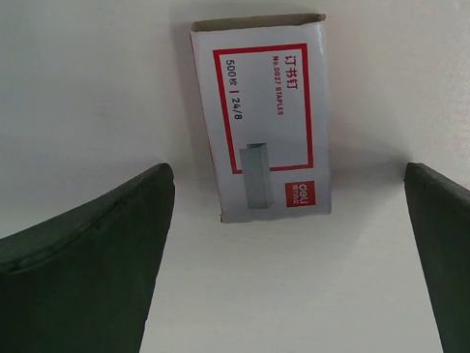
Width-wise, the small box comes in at 4 centimeters.
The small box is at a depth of 12 centimeters.
